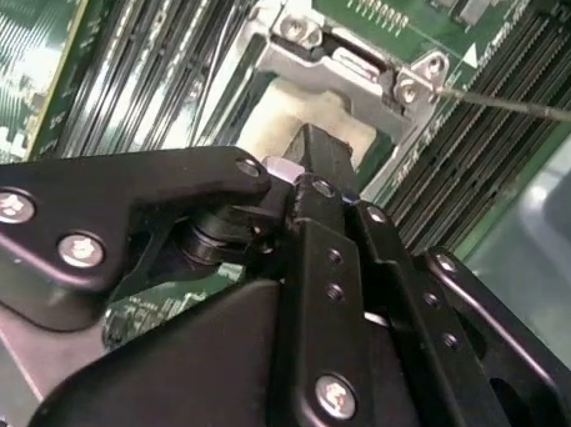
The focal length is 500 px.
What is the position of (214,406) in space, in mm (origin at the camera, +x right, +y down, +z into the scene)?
(-9, 25, 65)

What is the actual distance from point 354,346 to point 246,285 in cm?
2.3

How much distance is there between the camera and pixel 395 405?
0.080 meters

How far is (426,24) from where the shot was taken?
0.543 feet

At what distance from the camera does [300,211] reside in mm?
111

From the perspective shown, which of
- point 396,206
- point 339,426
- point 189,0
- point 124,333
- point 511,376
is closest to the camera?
point 339,426

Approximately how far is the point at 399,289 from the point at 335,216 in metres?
0.026

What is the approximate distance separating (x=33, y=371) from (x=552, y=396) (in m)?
0.091

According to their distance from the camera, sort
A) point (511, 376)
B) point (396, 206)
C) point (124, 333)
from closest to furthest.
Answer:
point (511, 376) < point (396, 206) < point (124, 333)

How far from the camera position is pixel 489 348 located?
0.360 feet

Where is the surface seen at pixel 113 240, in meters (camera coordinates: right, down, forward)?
(-0.026, 0.004, 0.076)

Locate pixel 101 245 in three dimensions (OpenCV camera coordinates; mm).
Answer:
(-28, 5, 74)

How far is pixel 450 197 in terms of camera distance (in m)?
0.198

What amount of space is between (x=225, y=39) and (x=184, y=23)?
0.047ft

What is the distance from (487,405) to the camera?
7.9cm

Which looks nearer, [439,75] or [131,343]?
[131,343]

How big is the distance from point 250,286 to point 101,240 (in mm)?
28

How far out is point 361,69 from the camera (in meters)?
0.161

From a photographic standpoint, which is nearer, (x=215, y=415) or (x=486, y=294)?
(x=215, y=415)

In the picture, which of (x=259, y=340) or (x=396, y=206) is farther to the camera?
(x=396, y=206)

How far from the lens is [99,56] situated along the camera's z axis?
0.531 feet

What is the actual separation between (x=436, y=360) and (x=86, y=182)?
6.6cm

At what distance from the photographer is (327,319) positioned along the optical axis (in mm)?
79
